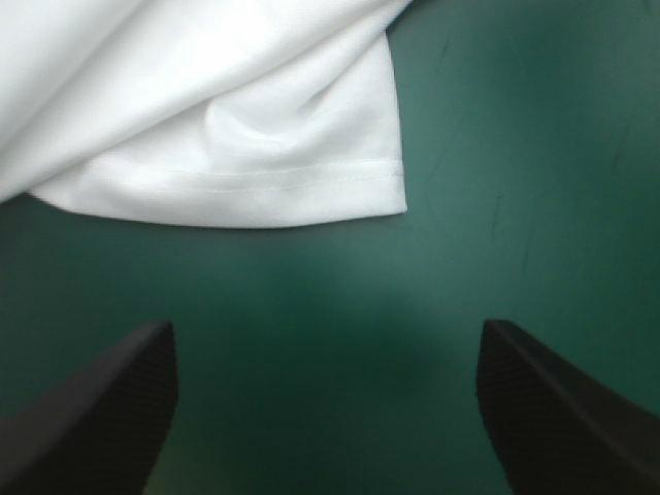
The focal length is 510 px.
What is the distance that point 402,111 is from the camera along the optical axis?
0.648 feet

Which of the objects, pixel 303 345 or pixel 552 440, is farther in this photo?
pixel 303 345

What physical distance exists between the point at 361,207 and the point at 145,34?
0.103 metres

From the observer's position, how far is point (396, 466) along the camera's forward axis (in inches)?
7.31

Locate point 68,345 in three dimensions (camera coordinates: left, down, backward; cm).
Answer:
(9.2, 4.4, -18.4)

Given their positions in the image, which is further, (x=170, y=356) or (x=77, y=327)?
(x=77, y=327)

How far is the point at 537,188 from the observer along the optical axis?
0.647 ft

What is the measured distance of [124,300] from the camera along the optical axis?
186mm

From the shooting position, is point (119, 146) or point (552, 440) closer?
point (552, 440)

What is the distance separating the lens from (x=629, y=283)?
7.71 inches

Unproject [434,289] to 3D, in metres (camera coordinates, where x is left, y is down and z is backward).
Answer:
(-0.041, 0.025, -0.192)

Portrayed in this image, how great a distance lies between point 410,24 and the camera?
20.1 cm

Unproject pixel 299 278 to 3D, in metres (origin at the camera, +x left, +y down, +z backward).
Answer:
(0.010, 0.021, -0.190)

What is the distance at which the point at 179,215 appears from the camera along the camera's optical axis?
0.188 metres

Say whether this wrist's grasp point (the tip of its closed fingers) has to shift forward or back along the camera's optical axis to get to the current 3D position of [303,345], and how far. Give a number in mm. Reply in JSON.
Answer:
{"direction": "forward", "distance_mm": 68}

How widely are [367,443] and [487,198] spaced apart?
10.2 cm

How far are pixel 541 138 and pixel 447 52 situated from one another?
0.050 m

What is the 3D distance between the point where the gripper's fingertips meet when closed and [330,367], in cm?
7.1

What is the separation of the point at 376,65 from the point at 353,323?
9.8 centimetres

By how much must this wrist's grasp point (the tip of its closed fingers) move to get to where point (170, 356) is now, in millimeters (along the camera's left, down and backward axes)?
(37, -1, 4)

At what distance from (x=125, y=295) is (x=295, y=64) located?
10.6cm

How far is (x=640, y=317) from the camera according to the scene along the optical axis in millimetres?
195

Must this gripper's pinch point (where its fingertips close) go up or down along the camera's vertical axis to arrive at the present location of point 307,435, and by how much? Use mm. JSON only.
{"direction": "down", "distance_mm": 46}

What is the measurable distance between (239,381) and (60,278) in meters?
0.075

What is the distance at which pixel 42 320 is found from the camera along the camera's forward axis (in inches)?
7.27
